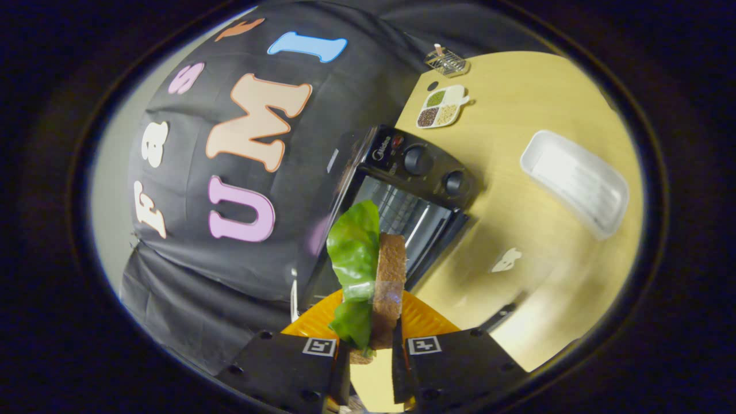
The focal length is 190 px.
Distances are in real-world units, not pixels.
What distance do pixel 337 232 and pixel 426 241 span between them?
190 mm

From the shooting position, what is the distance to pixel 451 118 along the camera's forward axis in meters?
0.350

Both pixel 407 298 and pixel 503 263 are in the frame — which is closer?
pixel 407 298

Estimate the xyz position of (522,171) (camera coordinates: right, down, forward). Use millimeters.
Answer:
(211, -69, 196)

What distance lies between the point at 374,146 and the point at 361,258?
123 mm

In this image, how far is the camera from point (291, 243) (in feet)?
2.354

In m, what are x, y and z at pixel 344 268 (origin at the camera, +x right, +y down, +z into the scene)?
(-0.017, 0.038, 0.110)

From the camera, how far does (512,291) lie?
15.9cm

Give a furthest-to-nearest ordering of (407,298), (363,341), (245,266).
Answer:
(245,266) > (407,298) > (363,341)

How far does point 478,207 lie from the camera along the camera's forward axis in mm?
263

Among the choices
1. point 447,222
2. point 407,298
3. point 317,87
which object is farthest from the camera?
point 317,87

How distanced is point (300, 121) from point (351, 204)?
0.514m

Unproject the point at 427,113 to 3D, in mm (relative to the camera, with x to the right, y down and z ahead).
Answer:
(152, -320, 435)

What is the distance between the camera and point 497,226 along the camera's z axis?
0.219 meters

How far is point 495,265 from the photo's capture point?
200 mm

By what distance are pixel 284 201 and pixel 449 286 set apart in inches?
23.88

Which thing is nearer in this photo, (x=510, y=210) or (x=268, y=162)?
(x=510, y=210)

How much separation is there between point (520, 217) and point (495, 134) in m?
0.180

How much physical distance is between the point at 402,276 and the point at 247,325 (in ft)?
3.274

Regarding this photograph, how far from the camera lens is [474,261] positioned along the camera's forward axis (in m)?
0.236

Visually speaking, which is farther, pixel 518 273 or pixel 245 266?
pixel 245 266

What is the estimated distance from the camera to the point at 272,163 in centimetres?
55.4

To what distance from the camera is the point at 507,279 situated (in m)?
0.174
